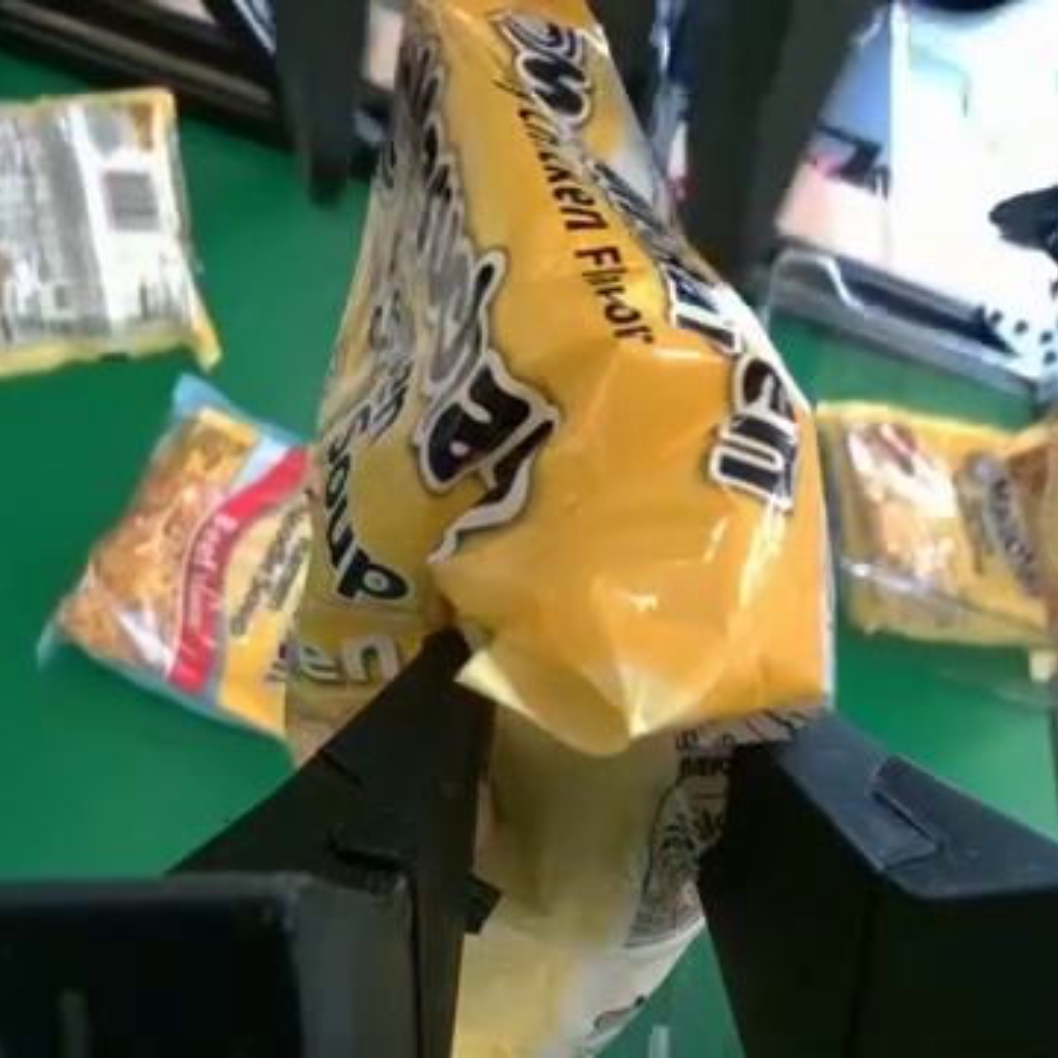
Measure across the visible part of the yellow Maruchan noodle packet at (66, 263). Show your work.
Physical size ≈ 12.1 cm
Edges: (37, 102), (84, 359)
Size in the image = √((84 - 37)² + (359 - 102)²) = 261 px
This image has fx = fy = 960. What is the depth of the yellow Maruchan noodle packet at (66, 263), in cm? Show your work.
Depth = focal length × physical size / size in the image = 960 × 12.1 / 261 = 44.5 cm
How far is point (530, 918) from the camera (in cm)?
9.7
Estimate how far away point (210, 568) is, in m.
0.40
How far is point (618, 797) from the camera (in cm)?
8.7
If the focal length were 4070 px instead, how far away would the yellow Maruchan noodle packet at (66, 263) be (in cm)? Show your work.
Depth = focal length × physical size / size in the image = 4070 × 12.1 / 261 = 188.7 cm
